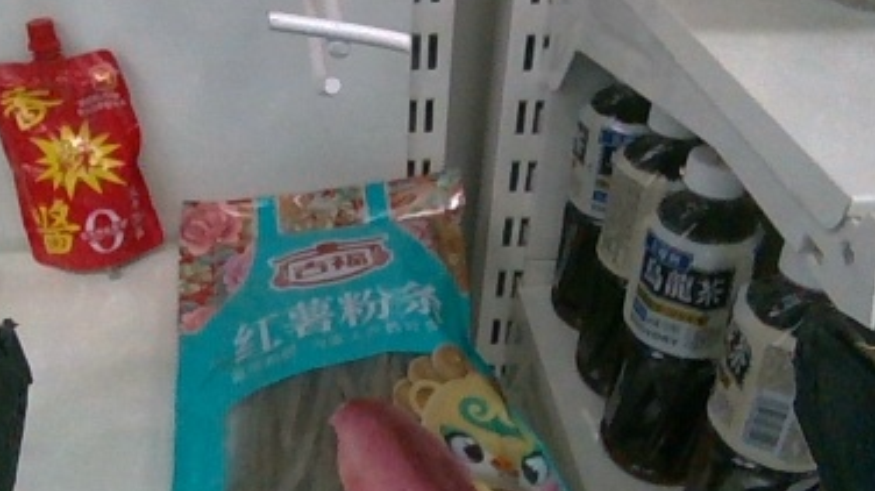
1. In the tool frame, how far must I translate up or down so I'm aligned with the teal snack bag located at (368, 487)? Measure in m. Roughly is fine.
0.28m down
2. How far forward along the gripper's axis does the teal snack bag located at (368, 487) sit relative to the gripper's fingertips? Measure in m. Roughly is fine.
0.22m
